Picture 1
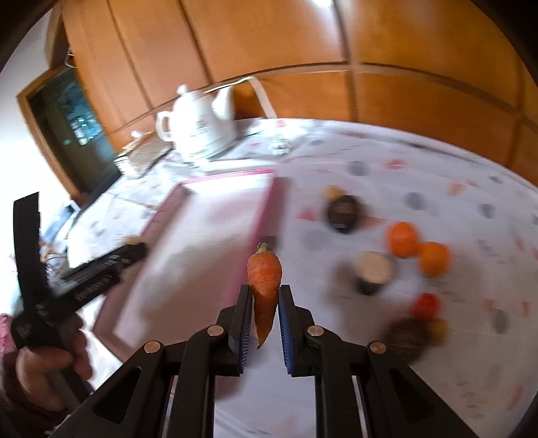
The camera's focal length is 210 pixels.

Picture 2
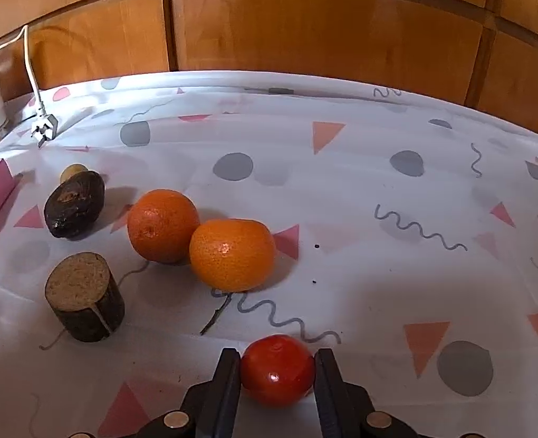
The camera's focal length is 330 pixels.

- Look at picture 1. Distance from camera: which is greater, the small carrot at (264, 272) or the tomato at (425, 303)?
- The tomato
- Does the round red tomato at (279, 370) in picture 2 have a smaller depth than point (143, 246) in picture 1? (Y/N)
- Y
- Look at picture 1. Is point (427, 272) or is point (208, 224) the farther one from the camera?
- Point (208, 224)
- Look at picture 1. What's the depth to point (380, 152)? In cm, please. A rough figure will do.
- 31 cm
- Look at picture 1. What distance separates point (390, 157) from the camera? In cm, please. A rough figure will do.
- 30 cm
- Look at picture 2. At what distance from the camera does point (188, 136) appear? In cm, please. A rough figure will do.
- 26 cm
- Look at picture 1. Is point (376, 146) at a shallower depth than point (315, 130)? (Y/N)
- Y
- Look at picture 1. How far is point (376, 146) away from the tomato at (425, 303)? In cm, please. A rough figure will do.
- 30 cm
